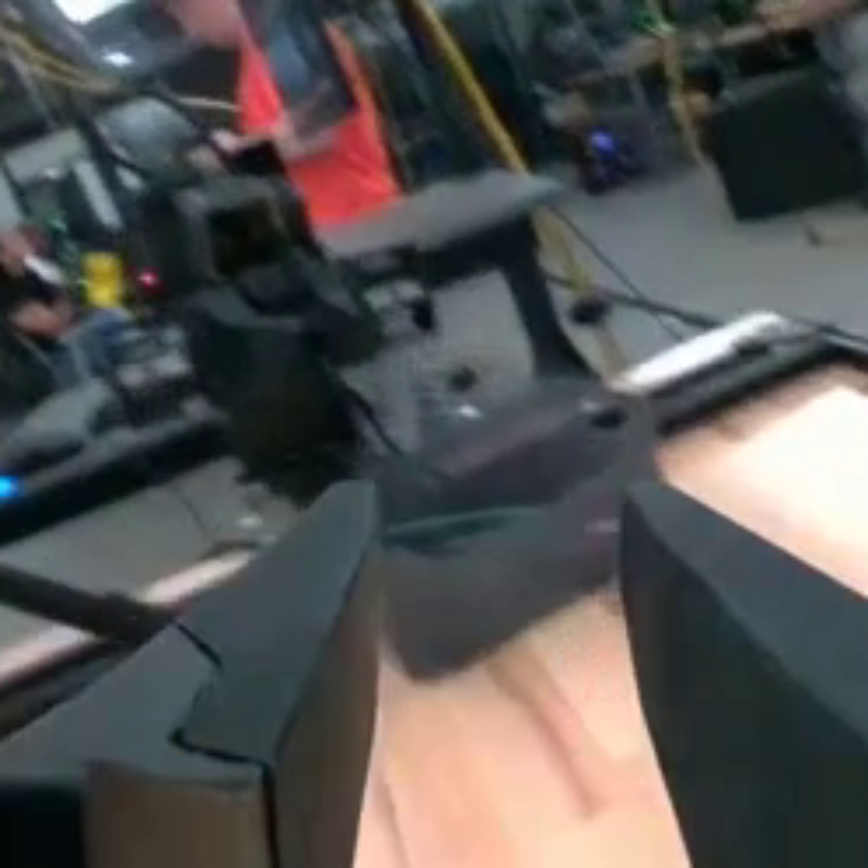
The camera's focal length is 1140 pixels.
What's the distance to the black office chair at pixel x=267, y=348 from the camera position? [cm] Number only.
57.4
